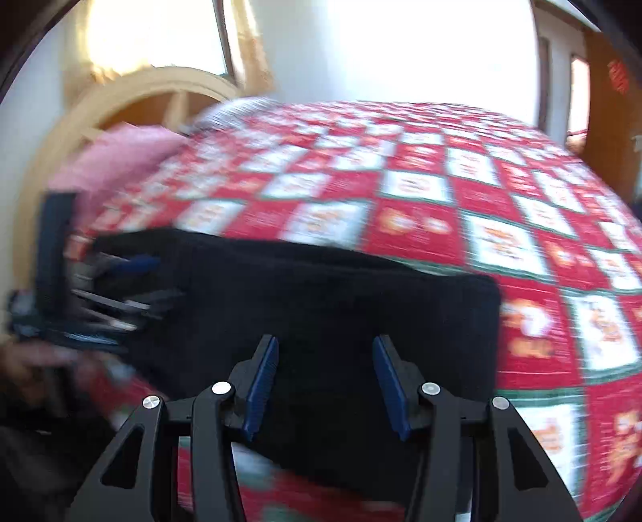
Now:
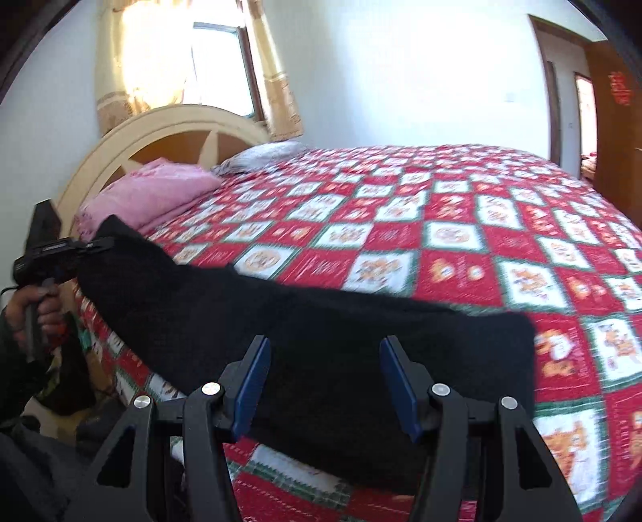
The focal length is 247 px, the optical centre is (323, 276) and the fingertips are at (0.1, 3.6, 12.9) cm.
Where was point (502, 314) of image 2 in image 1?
[466, 275]
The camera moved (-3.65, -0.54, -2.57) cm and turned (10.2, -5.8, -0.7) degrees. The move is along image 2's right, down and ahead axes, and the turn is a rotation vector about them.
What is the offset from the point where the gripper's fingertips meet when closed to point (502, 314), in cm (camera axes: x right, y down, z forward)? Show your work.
Match in image 1: (466, 275)
Lens distortion: too large to triangulate
Depth ≈ 16.5 cm
Right of the camera ≈ 15.1 cm
Down from the camera ≈ 3.2 cm
Offset = (right, down, depth) - fingertips = (15.1, 3.2, 16.5) - (0.1, 3.6, 12.9) = (15.0, -0.4, 3.6) cm
Between the fingers? no
